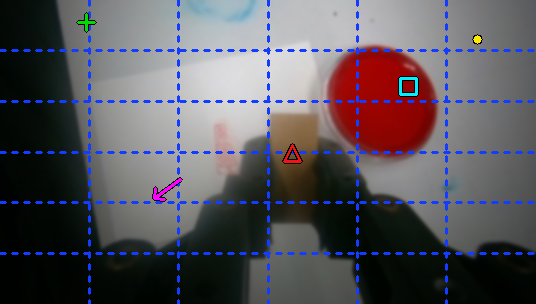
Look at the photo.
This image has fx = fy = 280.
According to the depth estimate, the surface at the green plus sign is 7 in from the camera.
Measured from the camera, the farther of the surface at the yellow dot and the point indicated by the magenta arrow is the surface at the yellow dot.
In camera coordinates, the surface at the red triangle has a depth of 4 in.
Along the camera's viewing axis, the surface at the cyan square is 7 in out.
